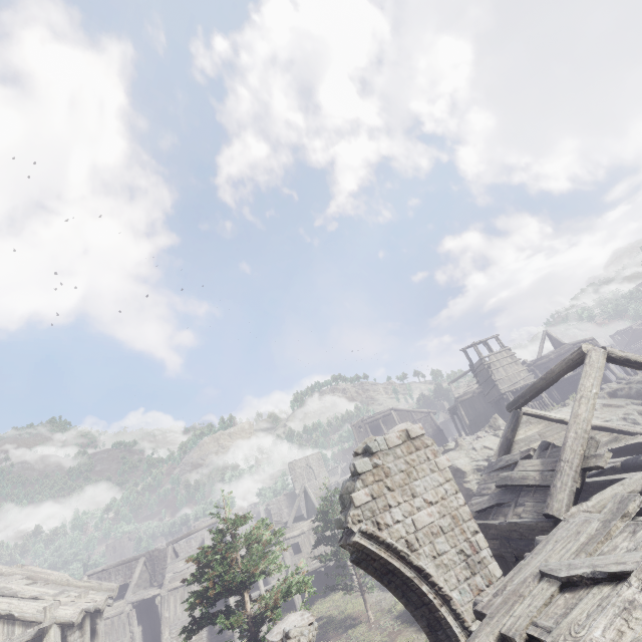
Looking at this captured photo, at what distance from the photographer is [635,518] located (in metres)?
5.47

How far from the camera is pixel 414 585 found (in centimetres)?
650

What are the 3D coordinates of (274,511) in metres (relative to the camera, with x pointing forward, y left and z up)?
(53.91, 7.83, -31.92)

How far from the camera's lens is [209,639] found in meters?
24.7

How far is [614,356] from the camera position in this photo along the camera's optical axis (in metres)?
9.13

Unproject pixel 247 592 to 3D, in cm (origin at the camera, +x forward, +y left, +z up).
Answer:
(1186, 272, -1002)

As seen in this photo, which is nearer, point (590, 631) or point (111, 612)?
point (590, 631)

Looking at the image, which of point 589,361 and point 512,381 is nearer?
point 589,361

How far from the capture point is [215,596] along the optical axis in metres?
12.0

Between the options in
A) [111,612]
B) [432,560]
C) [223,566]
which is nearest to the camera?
[432,560]

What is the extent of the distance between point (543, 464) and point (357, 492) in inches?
210

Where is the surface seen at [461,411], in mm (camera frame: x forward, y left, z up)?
(40688, -17864, -11507)

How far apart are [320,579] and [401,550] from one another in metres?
27.6

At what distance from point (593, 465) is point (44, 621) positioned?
1907 cm

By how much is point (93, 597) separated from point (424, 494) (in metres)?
16.8

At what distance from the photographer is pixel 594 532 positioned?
17.8ft

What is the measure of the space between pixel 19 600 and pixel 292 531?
67.8 ft

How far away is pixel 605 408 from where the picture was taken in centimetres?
2214

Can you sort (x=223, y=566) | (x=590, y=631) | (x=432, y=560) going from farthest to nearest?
1. (x=223, y=566)
2. (x=432, y=560)
3. (x=590, y=631)

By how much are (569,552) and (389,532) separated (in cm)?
321

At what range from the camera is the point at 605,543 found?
5.14m

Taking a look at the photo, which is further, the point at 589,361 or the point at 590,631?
the point at 589,361

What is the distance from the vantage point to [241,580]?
437 inches
